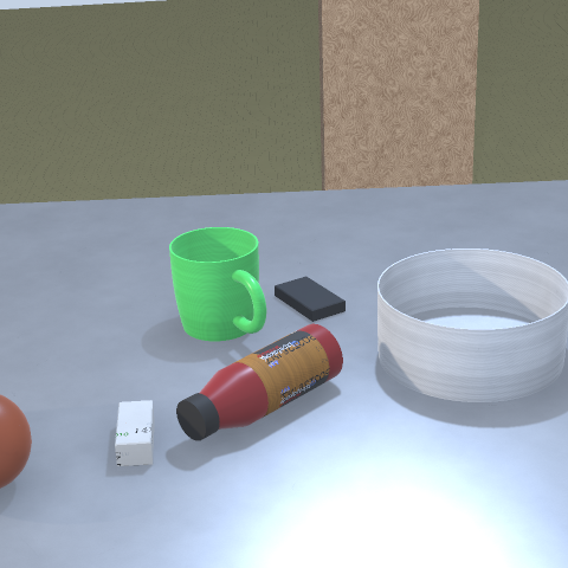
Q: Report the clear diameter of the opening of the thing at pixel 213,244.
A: 69 mm
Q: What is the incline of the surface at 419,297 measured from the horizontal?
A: 89 degrees
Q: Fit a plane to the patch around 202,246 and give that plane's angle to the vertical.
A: 1 degree
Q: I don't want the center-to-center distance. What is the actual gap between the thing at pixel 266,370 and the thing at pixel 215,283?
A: 31 mm
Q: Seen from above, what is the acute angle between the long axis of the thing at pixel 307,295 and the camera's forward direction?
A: 31 degrees
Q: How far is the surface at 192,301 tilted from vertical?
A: 5 degrees
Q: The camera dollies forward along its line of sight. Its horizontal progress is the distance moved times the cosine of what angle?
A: 25 degrees
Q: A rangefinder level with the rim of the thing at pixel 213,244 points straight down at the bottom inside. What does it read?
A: 64 mm
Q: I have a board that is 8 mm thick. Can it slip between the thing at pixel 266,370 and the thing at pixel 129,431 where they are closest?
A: yep
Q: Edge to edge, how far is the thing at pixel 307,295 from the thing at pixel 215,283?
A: 34 mm
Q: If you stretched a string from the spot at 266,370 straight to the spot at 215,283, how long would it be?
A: 122 mm
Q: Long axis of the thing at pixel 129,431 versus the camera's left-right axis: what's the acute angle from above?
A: 85 degrees
